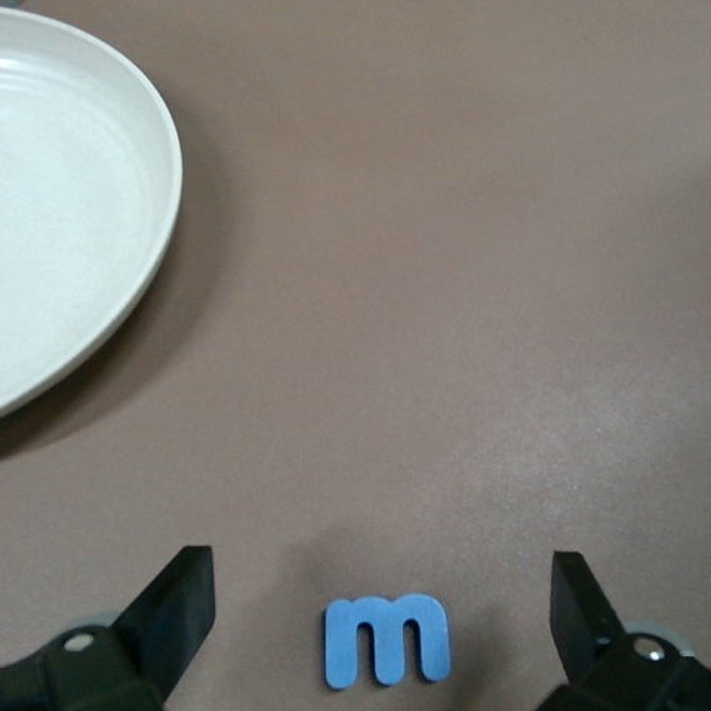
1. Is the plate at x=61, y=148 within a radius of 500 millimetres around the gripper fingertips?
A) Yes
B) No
A) Yes
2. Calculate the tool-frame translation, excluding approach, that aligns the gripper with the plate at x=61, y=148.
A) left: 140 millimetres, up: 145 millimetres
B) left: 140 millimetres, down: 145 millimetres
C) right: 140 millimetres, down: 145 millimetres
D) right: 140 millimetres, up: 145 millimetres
A) left: 140 millimetres, up: 145 millimetres
